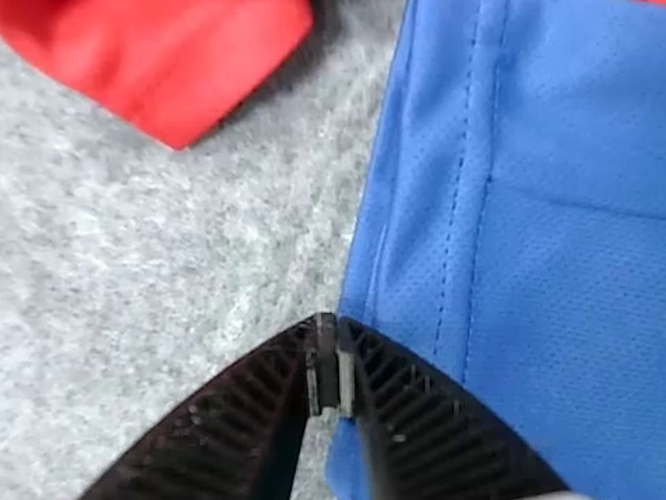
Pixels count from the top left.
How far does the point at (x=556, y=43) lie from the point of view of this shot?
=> 11.5cm
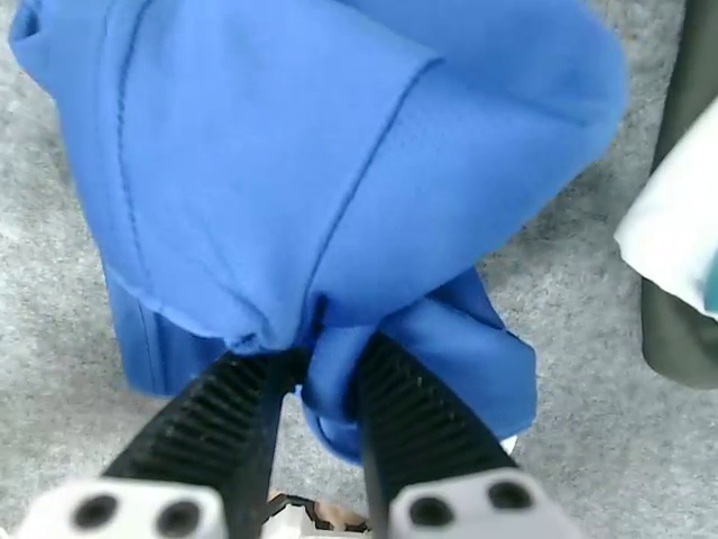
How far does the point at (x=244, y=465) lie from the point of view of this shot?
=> 8.7cm
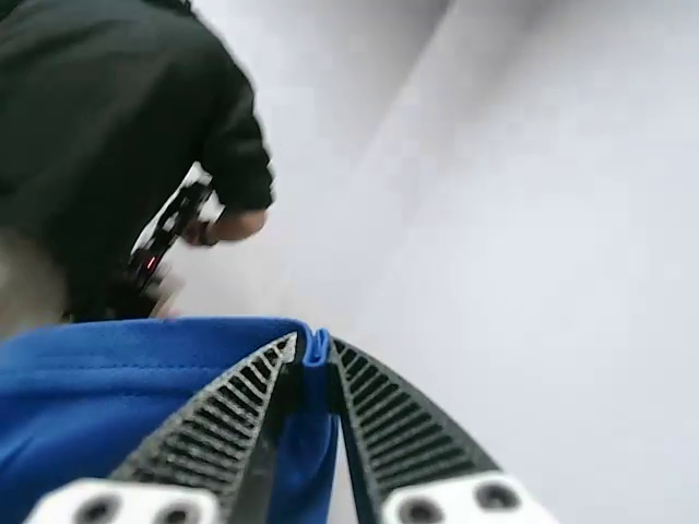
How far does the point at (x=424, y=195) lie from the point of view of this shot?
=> 156.4cm
